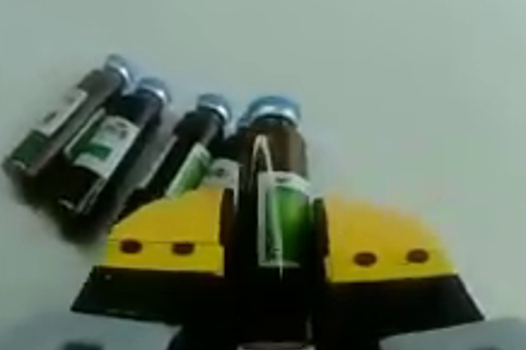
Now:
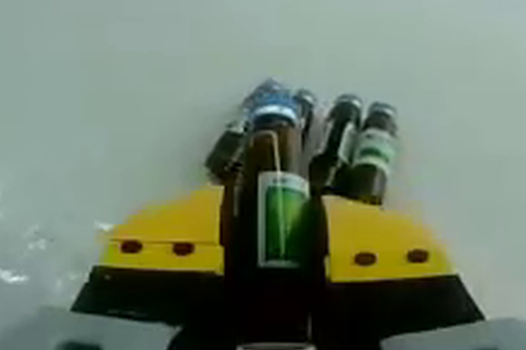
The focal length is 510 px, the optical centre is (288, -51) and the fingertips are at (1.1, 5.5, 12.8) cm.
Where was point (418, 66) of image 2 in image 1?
[365, 29]
